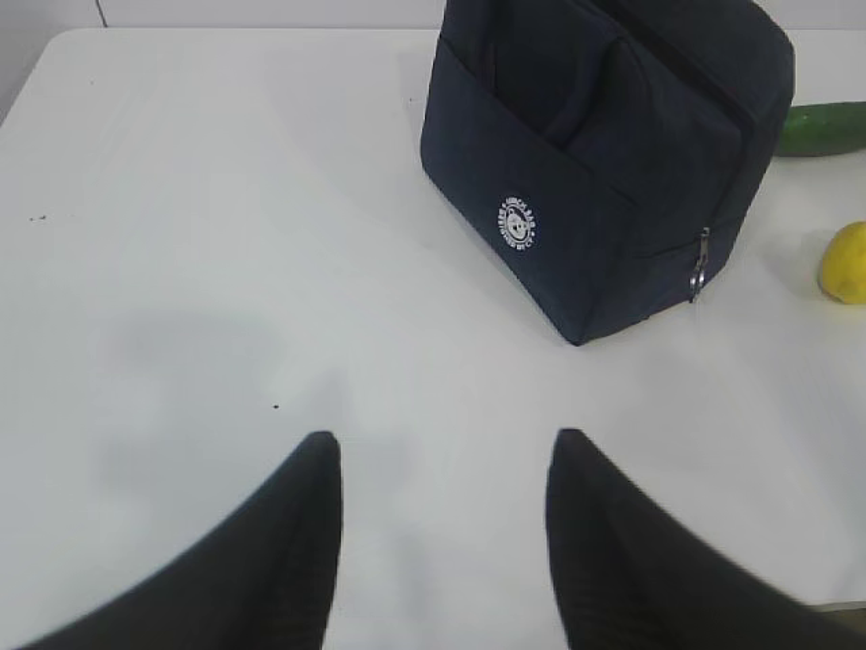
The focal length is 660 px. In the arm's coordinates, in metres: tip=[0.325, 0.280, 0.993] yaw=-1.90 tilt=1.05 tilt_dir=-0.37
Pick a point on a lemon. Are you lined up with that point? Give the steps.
Lemon: at (846, 262)
Going straight down, the gripper lands: below the image
Offset right in the image ≈ 0.293 m
Offset up in the image ≈ 0.267 m
Image right, in the arm's axes = (cos(yaw), sin(yaw)) = (cos(-1.90), sin(-1.90)) = (-0.323, -0.946)
Image up, in the arm's axes = (-sin(yaw), cos(yaw)) = (0.946, -0.323)
Move = offset right × image right + offset up × image up = 0.293 × (-0.323, -0.946) + 0.267 × (0.946, -0.323) = (0.158, -0.363) m
Target = tip + move = (0.325, 0.280) + (0.158, -0.363) = (0.483, -0.083) m
Length of the move = √(0.158² + (-0.363)²) = 0.396 m
Lined up (within 0.02 m)? 0.396 ≥ 0.02, so no
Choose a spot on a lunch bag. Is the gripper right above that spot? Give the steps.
Lunch bag: at (596, 163)
Going straight down, the gripper lands: below the image
Offset right in the image ≈ 0.092 m
Offset up in the image ≈ 0.242 m
Image right, in the arm's axes = (cos(yaw), sin(yaw)) = (cos(-1.90), sin(-1.90)) = (-0.323, -0.946)
Image up, in the arm's axes = (-sin(yaw), cos(yaw)) = (0.946, -0.323)
Move = offset right × image right + offset up × image up = 0.092 × (-0.323, -0.946) + 0.242 × (0.946, -0.323) = (0.199, -0.165) m
Target = tip + move = (0.325, 0.280) + (0.199, -0.165) = (0.524, 0.115) m
Length of the move = √(0.199² + (-0.165)²) = 0.259 m
Lined up (within 0.02 m)? 0.259 ≥ 0.02, so no
